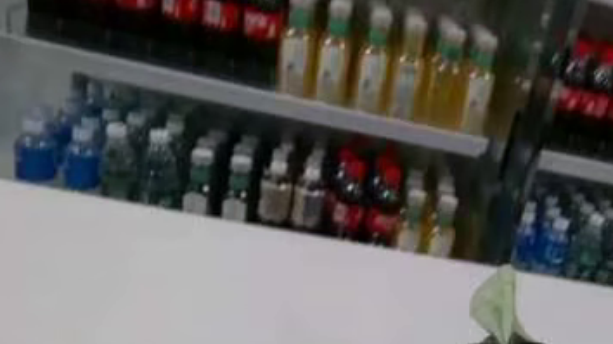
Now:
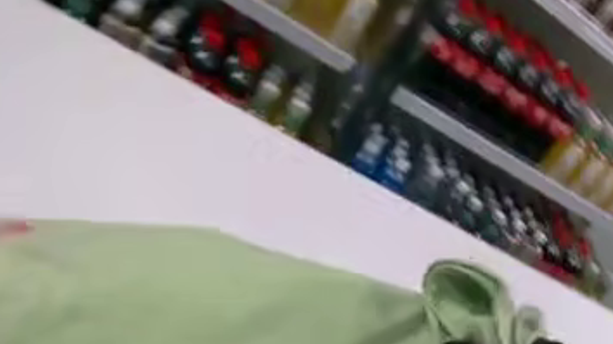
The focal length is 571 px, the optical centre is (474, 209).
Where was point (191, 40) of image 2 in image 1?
[336, 177]
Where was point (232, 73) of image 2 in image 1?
[380, 193]
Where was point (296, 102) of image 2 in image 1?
[445, 199]
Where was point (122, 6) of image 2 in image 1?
[273, 168]
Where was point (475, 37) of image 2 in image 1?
[597, 74]
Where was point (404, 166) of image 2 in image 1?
[563, 225]
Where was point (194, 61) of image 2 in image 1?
[345, 195]
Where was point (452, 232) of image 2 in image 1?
out of view
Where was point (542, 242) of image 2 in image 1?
out of view
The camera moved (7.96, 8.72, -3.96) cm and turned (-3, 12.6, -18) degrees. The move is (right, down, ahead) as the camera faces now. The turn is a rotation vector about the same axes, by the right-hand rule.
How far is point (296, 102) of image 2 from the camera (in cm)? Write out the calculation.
Match in image 1: (445, 199)
Lens distortion: small
Without the rotation = (445, 199) rotated by (3, -12.6, 18) degrees = (327, 140)
Parallax in y = 140 − 102 = 38 px
Pixels from centre = 140 − 209 = -69 px
Depth = (focal length × move down − pixels from centre × move ahead) / parallax = (571 × 8.72 − (-69) × (-3.96)) / 38 = (4979.12 − 273.24) / 38 = 4705.88 / 38 = 123.8 cm
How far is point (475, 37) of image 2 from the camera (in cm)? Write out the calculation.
Match in image 1: (597, 74)
Lens distortion: small
Without the rotation = (597, 74) rotated by (3, -12.6, 18) degrees = (512, 72)
Parallax in x = 512 − 475 = 37 px
Pixels from centre = 512 − 474 = 38 px
Depth = (focal length × move right − pixels from centre × move ahead) / parallax = (571 × 7.96 − 38 × (-3.96)) / 37 = (4545.16 − (-150.48)) / 37 = 4695.64 / 37 = 126.9 cm
